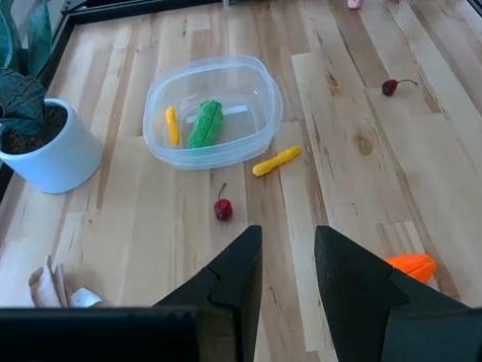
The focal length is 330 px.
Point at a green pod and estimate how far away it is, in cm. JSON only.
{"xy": [207, 122], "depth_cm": 43.5}
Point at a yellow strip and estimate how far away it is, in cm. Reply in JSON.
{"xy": [172, 125], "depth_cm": 45.2}
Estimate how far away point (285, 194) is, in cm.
38.5
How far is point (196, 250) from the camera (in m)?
0.357
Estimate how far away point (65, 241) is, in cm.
38.1
